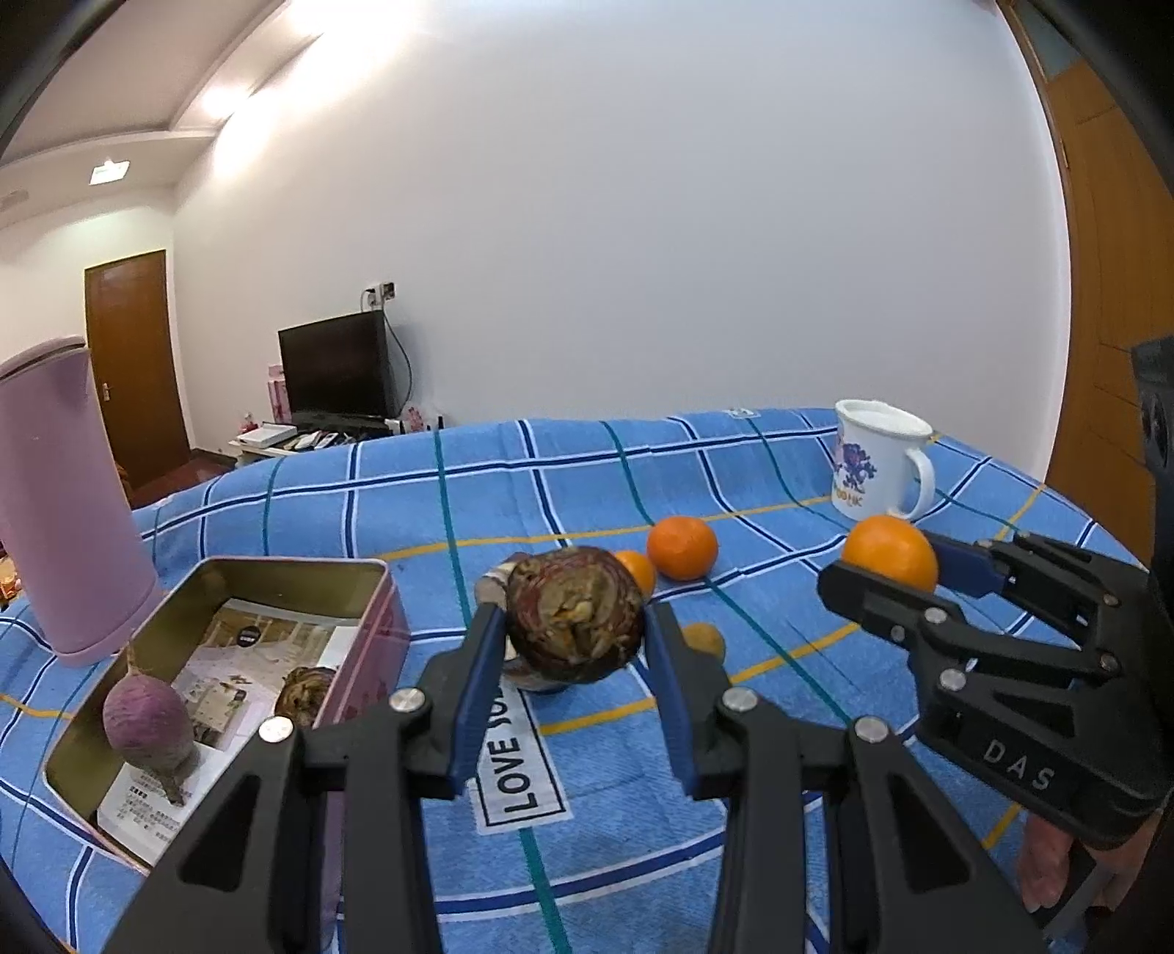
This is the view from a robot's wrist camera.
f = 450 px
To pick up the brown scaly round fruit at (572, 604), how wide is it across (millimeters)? approximately 36mm
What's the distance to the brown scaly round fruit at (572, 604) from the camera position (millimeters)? approximately 112mm
